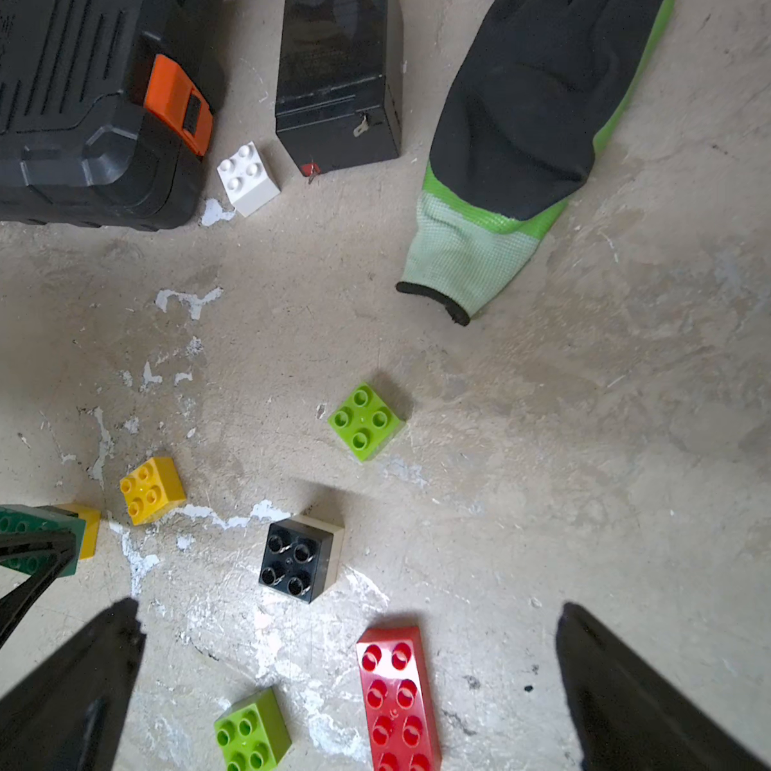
In top-left-origin pixel coordinates, would checking whether the y of the red brick at (398, 701) is below the y of the white brick at (248, 177) numerically return true?
(A) no (B) yes
=> (A)
If a text caption were centered exactly between the lime brick at (252, 731) and the red brick at (398, 701), on which side of the caption would the red brick at (398, 701) be: right or left?
(A) left (B) right
=> (B)
In the horizontal range covered by the lime brick at (252, 731) and the red brick at (398, 701), is the lime brick at (252, 731) at the left or right end?
(A) left (B) right
=> (A)
